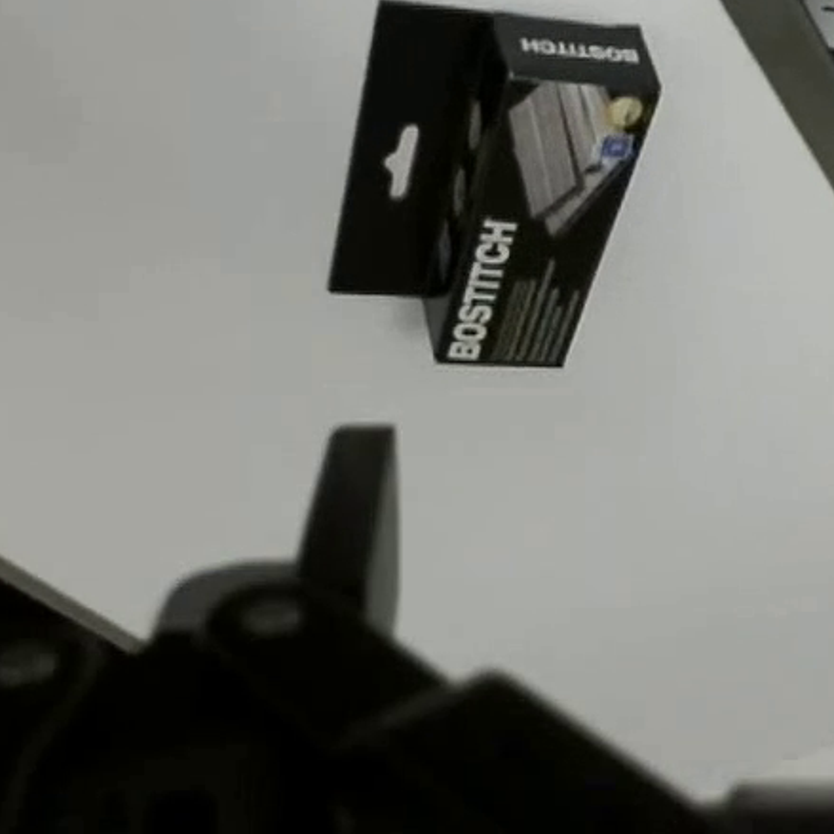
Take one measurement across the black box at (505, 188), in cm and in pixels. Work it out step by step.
Real span ≈ 7.9 cm
Opposite edges: (351, 161), (619, 208)
Span in the image = √((619 − 351)² + (208 − 161)²) = 272 px
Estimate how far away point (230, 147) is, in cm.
39.3
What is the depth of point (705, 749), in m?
0.71
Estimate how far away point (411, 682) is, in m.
0.10
